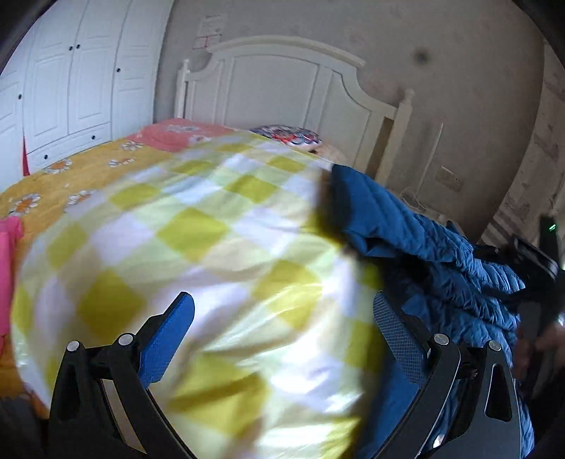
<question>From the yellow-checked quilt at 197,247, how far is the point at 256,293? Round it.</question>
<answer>3 inches</answer>
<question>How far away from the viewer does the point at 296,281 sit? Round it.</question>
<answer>8 inches</answer>
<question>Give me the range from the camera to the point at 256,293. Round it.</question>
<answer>7 inches</answer>
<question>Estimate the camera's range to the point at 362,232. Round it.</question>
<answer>10 inches</answer>
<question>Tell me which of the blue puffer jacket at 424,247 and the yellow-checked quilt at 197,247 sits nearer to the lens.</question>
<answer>the yellow-checked quilt</answer>
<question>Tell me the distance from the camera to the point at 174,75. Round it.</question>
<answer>48 inches</answer>
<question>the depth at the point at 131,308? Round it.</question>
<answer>5 inches</answer>
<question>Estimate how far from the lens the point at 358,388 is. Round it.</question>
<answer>6 inches</answer>
